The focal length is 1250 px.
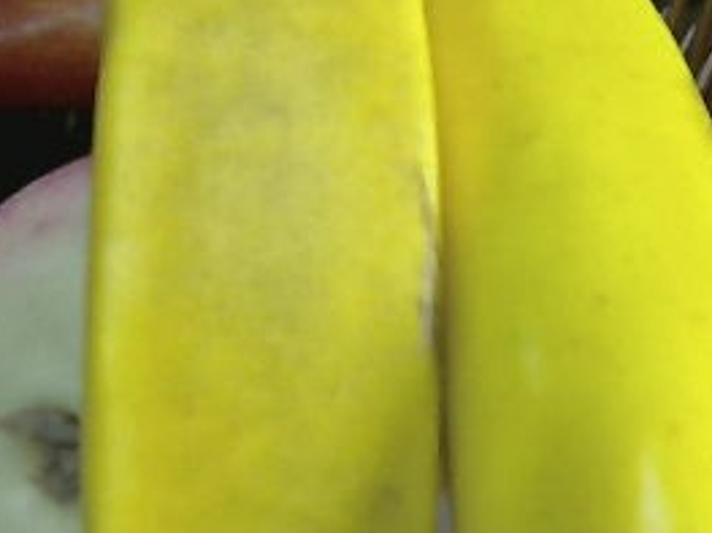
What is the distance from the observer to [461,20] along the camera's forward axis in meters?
0.105

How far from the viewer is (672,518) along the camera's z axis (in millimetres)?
80

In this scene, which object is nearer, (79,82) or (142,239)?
(142,239)

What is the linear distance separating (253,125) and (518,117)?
21mm

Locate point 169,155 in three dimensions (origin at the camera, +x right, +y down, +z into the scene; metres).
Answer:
(-0.013, -0.008, 0.089)

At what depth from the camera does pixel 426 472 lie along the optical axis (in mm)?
90

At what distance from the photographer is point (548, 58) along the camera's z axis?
99mm

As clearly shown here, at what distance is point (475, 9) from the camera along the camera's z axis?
4.13 inches

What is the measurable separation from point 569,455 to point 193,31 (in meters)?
0.040

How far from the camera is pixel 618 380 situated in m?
0.084

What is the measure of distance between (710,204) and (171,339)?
41 mm

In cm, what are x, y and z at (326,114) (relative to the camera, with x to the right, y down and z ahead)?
(-0.2, -1.1, 9.1)

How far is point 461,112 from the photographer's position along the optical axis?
0.098m

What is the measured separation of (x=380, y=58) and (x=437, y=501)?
0.108ft

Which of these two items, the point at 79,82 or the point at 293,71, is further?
the point at 79,82

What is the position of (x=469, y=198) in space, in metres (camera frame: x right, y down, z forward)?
(0.009, -0.005, 0.094)

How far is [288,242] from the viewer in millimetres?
88

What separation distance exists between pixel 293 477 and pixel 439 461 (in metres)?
0.012

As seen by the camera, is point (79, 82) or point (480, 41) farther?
point (79, 82)

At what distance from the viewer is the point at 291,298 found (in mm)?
87
